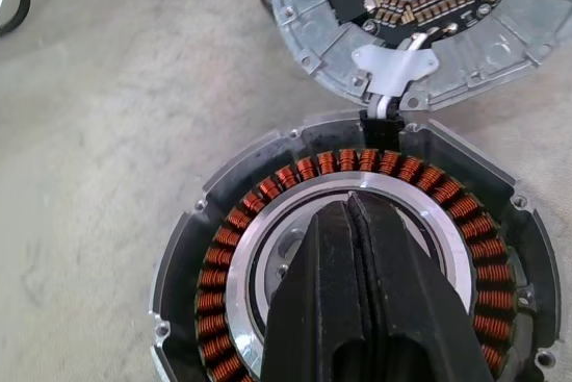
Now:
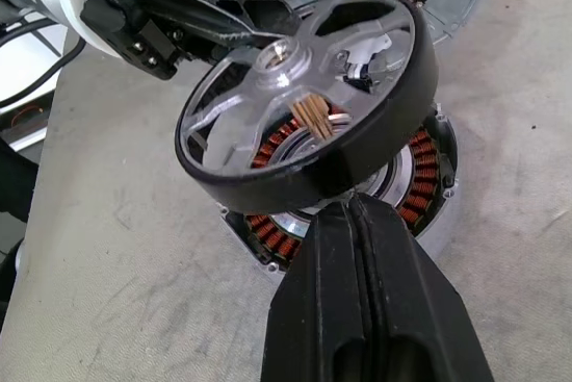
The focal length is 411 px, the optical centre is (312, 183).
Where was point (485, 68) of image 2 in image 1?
[554, 102]
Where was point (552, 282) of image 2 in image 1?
out of view
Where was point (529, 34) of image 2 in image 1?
out of view
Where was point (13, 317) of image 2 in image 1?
out of view
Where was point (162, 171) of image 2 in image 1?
[95, 217]
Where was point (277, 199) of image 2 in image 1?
on the gripper
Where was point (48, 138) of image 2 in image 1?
out of view
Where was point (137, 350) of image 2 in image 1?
out of view
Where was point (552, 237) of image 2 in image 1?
out of view
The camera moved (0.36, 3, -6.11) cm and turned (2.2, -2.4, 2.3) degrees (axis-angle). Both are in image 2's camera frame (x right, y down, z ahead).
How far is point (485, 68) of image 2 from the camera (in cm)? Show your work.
Same point in image 1: (554, 102)
Lens distortion: small
Without the rotation = (554, 102) rotated by (-2.2, 2.4, -2.3) degrees = (573, 106)
Parallax in x = 573 - 485 = 88 px
Pixels from centre = 573 - 312 = 261 px
Depth = (focal length × move right - pixels from centre × move ahead) / parallax = (411 × 0.36 - 261 × (-6.11)) / 88 = (147.96 - (-1594.71)) / 88 = 1742.67 / 88 = 19.8 cm
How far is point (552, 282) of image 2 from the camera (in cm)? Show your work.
Same point in image 1: out of view, so can't triangulate
Estimated depth ≈ 13.4 cm
